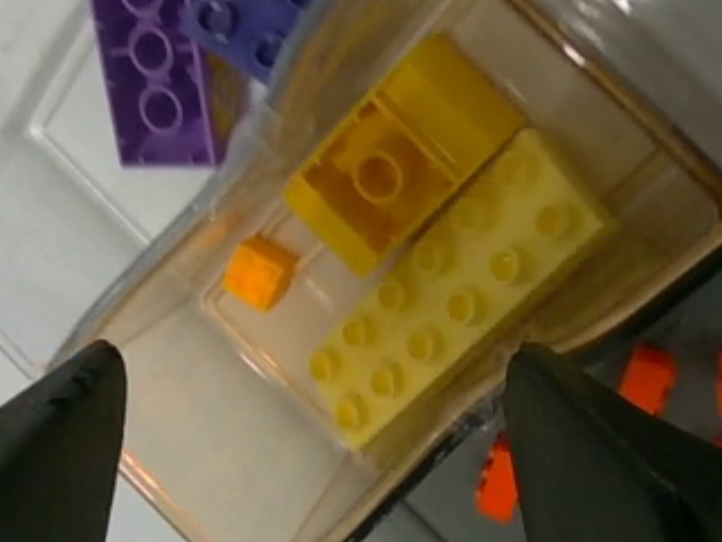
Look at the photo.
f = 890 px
After releasing the yellow lego at pixel [432, 122], which way in the camera image should the wrist move to get to the purple lego at pixel [176, 100], right or left? Format: JSON
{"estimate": "left"}
Approaching the yellow lego at pixel [432, 122] to sweep it over to the purple lego at pixel [176, 100]: come at it from the right or left, in camera terms? Format: JSON
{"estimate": "right"}
